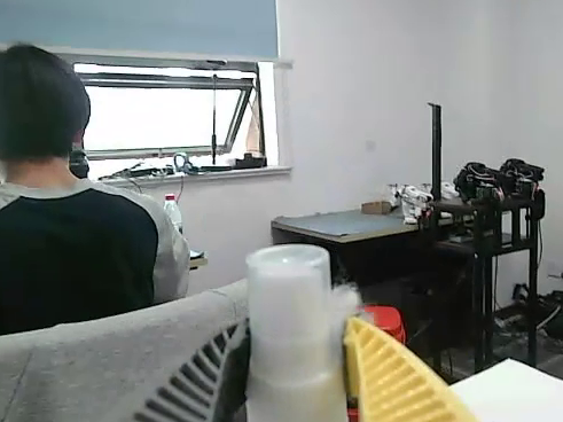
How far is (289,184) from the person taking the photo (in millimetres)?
2319

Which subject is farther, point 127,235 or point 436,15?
point 436,15

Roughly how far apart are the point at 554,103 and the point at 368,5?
3.393 feet

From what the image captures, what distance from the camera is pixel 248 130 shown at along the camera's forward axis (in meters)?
2.262

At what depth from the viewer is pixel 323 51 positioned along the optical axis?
234.3cm

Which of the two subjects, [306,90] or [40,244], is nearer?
[40,244]

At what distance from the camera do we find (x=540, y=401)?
713 millimetres

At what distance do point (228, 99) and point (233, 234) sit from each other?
57.2 cm

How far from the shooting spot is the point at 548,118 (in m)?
2.540

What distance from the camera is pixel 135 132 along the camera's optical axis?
80.49 inches

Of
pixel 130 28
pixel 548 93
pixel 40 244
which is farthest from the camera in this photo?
pixel 548 93

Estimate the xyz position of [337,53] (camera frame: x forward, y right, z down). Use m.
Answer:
(2.383, 0.259, -0.723)

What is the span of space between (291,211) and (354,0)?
1.020 m

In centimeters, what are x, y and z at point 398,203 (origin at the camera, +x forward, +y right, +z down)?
(241.6, 55.2, -3.5)

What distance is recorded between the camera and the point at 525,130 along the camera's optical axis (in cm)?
265.0

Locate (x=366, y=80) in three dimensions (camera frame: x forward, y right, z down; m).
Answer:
(2.477, 0.407, -0.624)

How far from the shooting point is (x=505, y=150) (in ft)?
9.070

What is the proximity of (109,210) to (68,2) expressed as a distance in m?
1.178

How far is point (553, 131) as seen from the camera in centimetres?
252.3

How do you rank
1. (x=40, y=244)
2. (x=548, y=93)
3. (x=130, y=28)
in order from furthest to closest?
(x=548, y=93)
(x=130, y=28)
(x=40, y=244)

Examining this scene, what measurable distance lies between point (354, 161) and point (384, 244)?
19.28 inches

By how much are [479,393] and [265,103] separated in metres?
1.698

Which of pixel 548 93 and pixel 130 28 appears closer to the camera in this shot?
pixel 130 28
